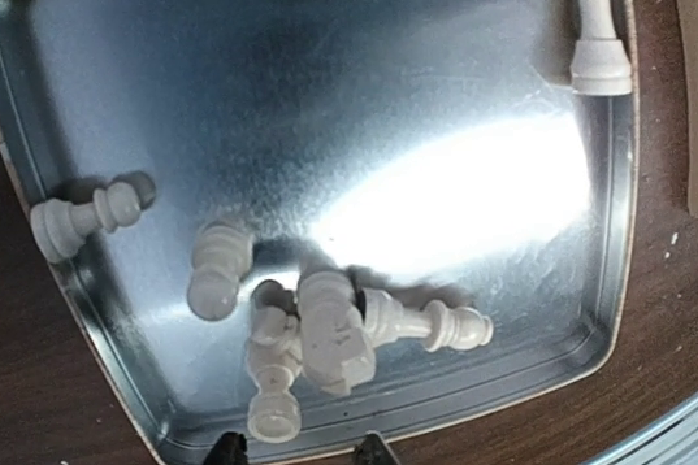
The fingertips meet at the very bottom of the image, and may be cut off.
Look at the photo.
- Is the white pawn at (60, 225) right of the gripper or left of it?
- Left.
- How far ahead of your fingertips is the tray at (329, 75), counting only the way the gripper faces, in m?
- Approximately 0.045 m.
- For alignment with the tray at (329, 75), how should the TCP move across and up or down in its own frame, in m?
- 0.007 m to the right and 0.078 m up.
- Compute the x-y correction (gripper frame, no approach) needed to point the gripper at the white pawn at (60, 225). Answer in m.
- 0.060 m to the left and 0.046 m up.
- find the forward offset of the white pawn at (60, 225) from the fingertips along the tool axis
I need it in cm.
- Approximately 2.5 cm.
